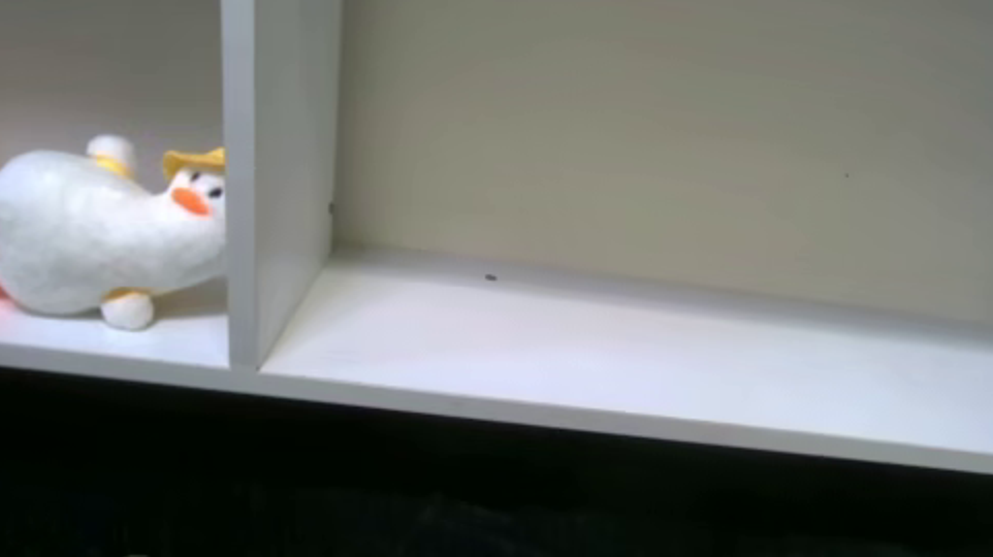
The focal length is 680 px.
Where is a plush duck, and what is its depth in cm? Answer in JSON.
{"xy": [91, 244], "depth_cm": 29.6}
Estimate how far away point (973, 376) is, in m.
0.42
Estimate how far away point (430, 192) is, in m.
0.45
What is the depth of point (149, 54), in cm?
39.7
